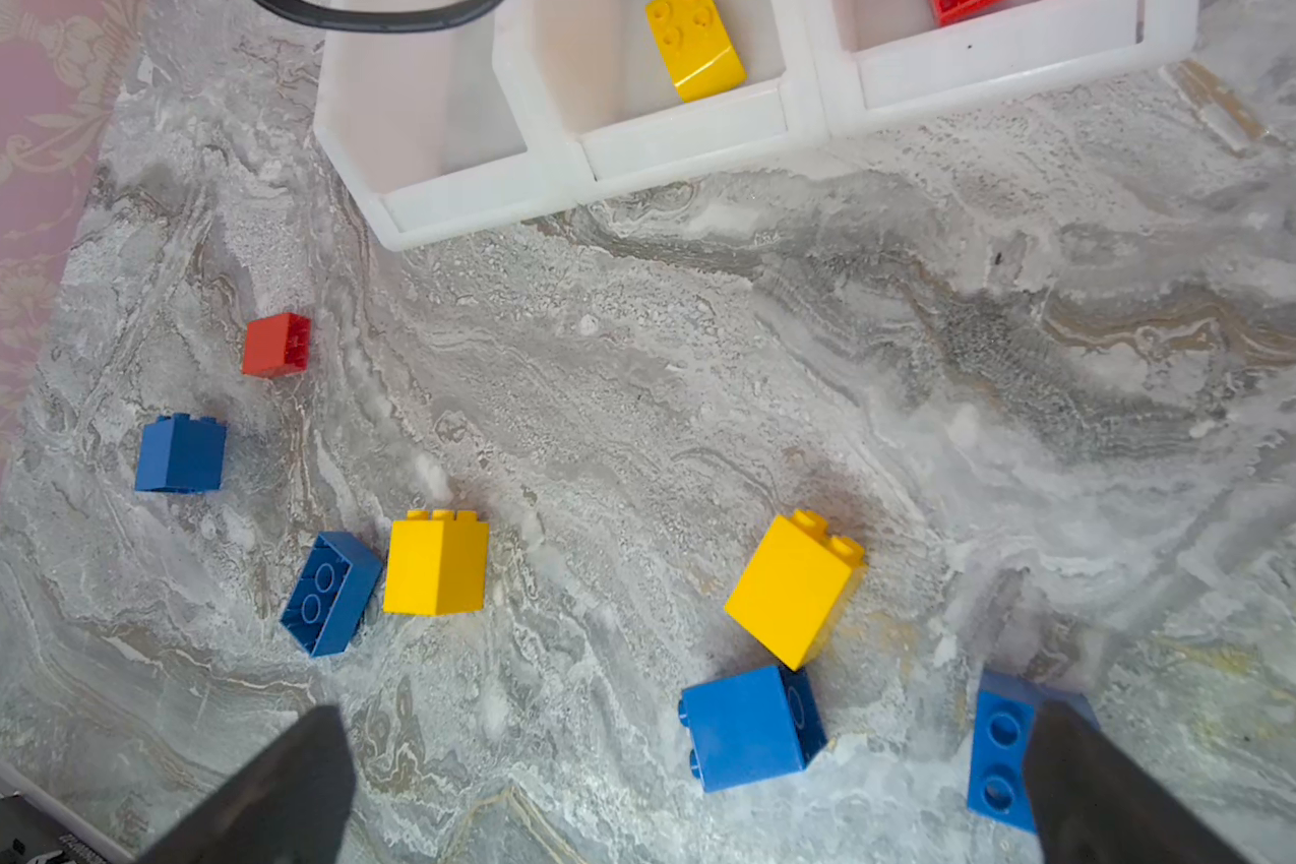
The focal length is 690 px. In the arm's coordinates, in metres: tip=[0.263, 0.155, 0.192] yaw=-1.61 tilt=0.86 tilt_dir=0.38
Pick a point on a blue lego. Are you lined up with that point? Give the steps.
Blue lego: pixel (753, 725)
Where the gripper would land if lowered vertically: (887, 636)
Gap right in the picture ≈ -0.042 m
Gap up in the picture ≈ -0.026 m
Picture right, in the arm's axes = (cos(yaw), sin(yaw)) = (cos(-1.61), sin(-1.61)) = (-0.039, -0.999)
Picture up, in the arm's axes = (-sin(yaw), cos(yaw)) = (0.999, -0.039)
Move = gap right × picture right + gap up × picture up = -0.042 × (-0.039, -0.999) + (-0.026) × (0.999, -0.039) = (-0.024, 0.043) m
New position = tip + move = (0.263, 0.155) + (-0.024, 0.043) = (0.239, 0.198) m
Length of the move = √((-0.024)² + 0.043²) = 0.049 m
Lined up (within 0.02 m)? 0.049 ≥ 0.02, so no
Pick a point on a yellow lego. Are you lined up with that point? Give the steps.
Yellow lego: pixel (692, 43)
Where the gripper would land if lowered vertically: (887, 636)
Gap right in the picture ≈ -0.062 m
Gap up in the picture ≈ 0.242 m
Picture right, in the arm's axes = (cos(yaw), sin(yaw)) = (cos(-1.61), sin(-1.61)) = (-0.039, -0.999)
Picture up, in the arm's axes = (-sin(yaw), cos(yaw)) = (0.999, -0.039)
Move = gap right × picture right + gap up × picture up = -0.062 × (-0.039, -0.999) + 0.242 × (0.999, -0.039) = (0.244, 0.052) m
New position = tip + move = (0.263, 0.155) + (0.244, 0.052) = (0.507, 0.207) m
Length of the move = √(0.244² + 0.052²) = 0.249 m
Lined up (within 0.02 m)? 0.249 ≥ 0.02, so no
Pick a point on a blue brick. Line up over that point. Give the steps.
Blue brick: pixel (184, 440)
Where the gripper would land if lowered vertically: (887, 636)
Gap right in the picture ≈ -0.406 m
Gap up in the picture ≈ 0.095 m
Picture right, in the arm's axes = (cos(yaw), sin(yaw)) = (cos(-1.61), sin(-1.61)) = (-0.039, -0.999)
Picture up, in the arm's axes = (-sin(yaw), cos(yaw)) = (0.999, -0.039)
Move = gap right × picture right + gap up × picture up = -0.406 × (-0.039, -0.999) + 0.095 × (0.999, -0.039) = (0.111, 0.402) m
New position = tip + move = (0.263, 0.155) + (0.111, 0.402) = (0.374, 0.557) m
Length of the move = √(0.111² + 0.402²) = 0.417 m
Lined up already (within 0.02 m)? 0.417 ≥ 0.02, so no
